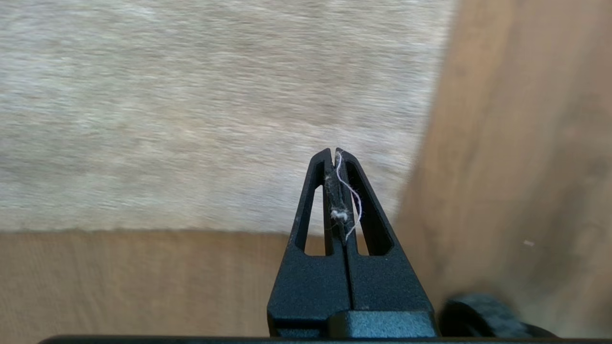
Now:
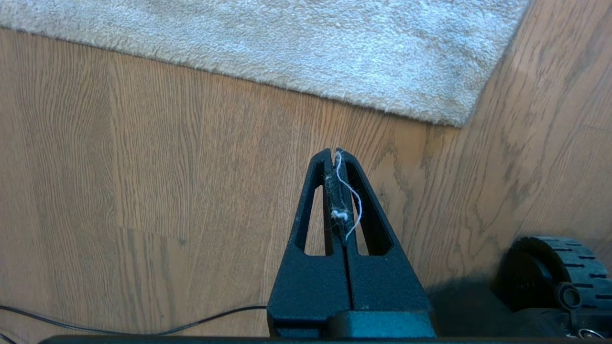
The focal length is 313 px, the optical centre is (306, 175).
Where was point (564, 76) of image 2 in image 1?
[460, 167]
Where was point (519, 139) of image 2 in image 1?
[436, 222]
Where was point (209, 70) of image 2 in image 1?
[109, 231]
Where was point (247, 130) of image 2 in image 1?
[169, 279]
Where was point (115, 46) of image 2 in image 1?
out of view
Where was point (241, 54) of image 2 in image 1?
[150, 206]
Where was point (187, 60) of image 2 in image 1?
[75, 226]
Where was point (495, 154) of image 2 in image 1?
[419, 238]
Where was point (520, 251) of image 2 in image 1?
[452, 317]
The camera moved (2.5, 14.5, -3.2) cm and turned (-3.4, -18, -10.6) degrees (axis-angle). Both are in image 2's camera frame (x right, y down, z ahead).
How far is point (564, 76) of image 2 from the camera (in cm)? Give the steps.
Same point in image 1: (460, 167)
Lens distortion: small
Corrected for the turn = (460, 167) rotated by (3.4, 18, 10.6) degrees = (610, 190)
Parallax in y = 190 - 76 = 114 px
Pixels from centre = 190 - 175 = 15 px
Depth = (focal length * move down - pixels from centre * move ahead) / parallax = (313 * 14.5 - 15 * (-3.2)) / 114 = (4538.5 - (-48)) / 114 = 4586.5 / 114 = 40.2 cm
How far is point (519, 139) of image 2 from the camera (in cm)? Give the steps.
Same point in image 1: (436, 222)
Lens distortion: small
Corrected for the turn = (436, 222) rotated by (3.4, 18, 10.6) degrees = (558, 249)
Parallax in y = 249 - 139 = 110 px
Pixels from centre = 249 - 175 = 74 px
Depth = (focal length * move down - pixels from centre * move ahead) / parallax = (313 * 14.5 - 74 * (-3.2)) / 110 = (4538.5 - (-236.8)) / 110 = 4775.3 / 110 = 43.4 cm
